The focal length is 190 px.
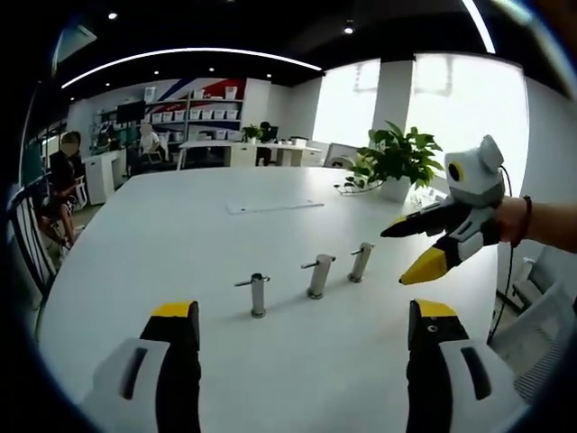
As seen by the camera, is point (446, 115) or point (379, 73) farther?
point (379, 73)

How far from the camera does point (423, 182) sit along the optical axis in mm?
711

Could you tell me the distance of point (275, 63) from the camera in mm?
3827

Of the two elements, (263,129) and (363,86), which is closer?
(363,86)

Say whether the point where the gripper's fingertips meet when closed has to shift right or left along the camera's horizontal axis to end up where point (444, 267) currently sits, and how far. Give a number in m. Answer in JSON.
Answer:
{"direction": "right", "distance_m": 0.120}

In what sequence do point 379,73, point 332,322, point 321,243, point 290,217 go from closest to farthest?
point 332,322
point 321,243
point 290,217
point 379,73

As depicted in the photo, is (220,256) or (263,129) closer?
(220,256)

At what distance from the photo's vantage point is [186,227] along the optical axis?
1.200 ft

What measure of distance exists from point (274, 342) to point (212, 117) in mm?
5463

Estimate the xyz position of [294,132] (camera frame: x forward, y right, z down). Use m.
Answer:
(4.996, -0.144, -2.457)

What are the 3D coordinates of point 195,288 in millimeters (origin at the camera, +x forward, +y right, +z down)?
(228, -147, 97)

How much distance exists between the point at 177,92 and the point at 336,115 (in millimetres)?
4425

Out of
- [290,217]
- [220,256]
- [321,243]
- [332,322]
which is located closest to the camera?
[332,322]

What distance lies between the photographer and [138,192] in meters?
0.507

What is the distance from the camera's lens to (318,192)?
2.399 ft

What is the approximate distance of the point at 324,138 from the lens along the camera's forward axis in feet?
13.086

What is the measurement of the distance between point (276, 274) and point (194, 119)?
5.317 metres

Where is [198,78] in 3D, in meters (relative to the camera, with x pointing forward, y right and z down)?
(3.743, -2.860, -4.014)

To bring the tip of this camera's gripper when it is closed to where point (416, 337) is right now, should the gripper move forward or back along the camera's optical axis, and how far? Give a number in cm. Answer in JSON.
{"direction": "back", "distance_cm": 5.3}

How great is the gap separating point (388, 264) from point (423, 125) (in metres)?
2.591

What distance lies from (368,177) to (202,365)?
82.5 centimetres

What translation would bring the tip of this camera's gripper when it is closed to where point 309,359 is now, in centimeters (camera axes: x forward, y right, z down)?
(4.9, 0.7, 9.1)

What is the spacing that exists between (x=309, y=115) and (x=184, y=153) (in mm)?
3144

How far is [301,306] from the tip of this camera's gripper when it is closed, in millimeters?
134

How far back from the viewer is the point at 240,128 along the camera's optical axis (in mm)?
4707

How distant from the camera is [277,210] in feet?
1.688

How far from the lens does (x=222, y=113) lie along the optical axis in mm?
4298
